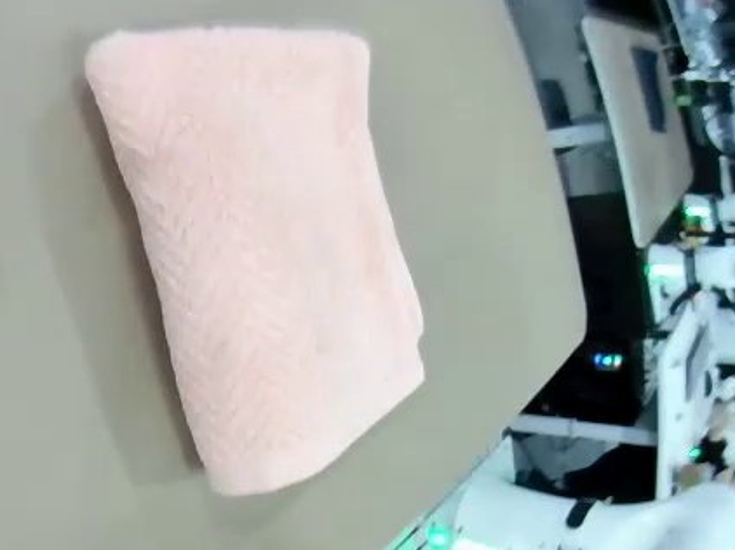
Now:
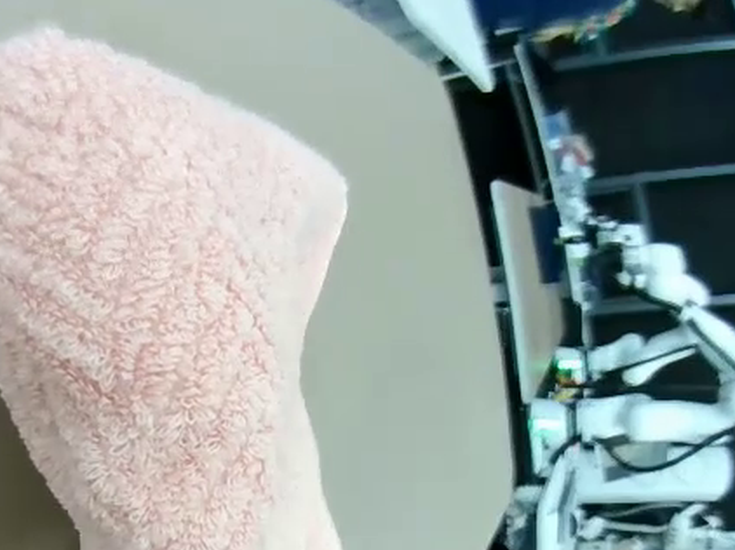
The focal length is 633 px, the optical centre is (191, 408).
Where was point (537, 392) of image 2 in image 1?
[654, 238]
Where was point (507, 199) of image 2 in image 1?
[603, 39]
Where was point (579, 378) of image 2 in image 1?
[708, 227]
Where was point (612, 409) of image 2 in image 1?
[730, 259]
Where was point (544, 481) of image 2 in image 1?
[667, 333]
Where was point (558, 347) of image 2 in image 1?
[685, 193]
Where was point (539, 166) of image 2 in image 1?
[661, 7]
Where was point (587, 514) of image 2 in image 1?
[724, 374]
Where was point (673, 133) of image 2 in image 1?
out of view
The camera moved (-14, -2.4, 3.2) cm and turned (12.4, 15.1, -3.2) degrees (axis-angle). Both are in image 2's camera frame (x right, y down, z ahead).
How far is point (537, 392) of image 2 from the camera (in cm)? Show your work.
Match in image 1: (654, 238)
Lens distortion: too large to triangulate
Depth: about 167.6 cm
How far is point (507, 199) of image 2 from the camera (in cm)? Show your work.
Match in image 1: (603, 39)
Lens distortion: too large to triangulate
Depth: about 155.4 cm
